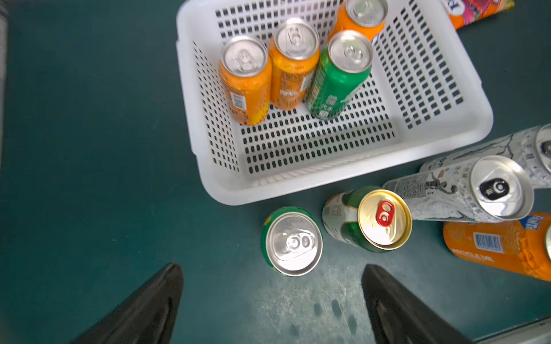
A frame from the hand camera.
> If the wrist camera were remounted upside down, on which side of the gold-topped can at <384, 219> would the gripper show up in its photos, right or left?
right
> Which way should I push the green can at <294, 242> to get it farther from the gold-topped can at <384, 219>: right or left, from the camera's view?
left
